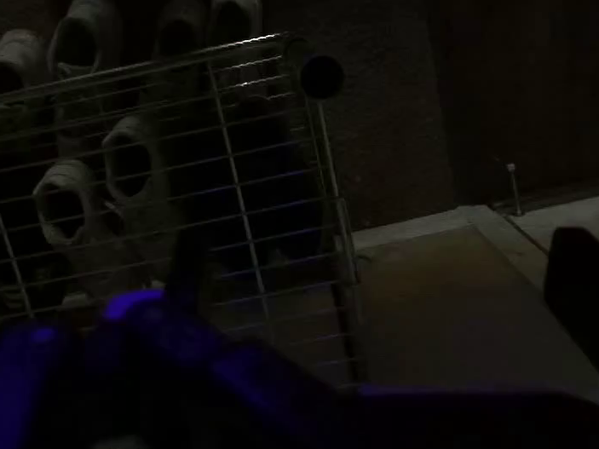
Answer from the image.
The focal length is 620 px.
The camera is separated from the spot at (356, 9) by 69 centimetres.
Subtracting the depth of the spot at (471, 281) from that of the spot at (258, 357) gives -53 centimetres.
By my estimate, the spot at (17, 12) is 67 centimetres from the camera.
